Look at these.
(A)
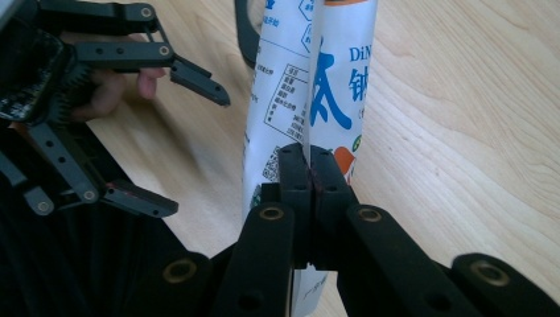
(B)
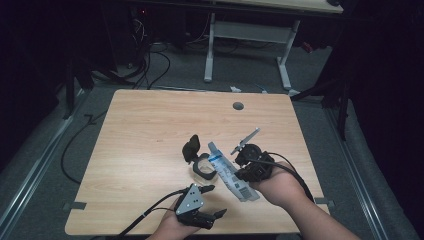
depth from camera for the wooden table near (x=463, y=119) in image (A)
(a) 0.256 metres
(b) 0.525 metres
a
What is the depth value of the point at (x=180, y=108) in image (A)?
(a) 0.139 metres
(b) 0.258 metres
b
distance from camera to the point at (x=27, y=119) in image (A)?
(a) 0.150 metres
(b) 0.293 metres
a
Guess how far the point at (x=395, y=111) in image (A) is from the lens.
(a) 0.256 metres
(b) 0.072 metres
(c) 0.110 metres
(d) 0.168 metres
a
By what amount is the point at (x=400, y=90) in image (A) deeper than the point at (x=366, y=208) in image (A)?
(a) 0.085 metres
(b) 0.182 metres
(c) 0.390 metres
b
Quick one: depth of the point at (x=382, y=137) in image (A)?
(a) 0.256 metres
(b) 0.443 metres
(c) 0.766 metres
a
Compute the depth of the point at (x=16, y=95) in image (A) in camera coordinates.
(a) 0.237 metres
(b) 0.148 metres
b
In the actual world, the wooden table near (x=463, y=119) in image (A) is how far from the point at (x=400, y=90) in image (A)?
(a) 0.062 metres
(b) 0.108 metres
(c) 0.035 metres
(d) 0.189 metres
a
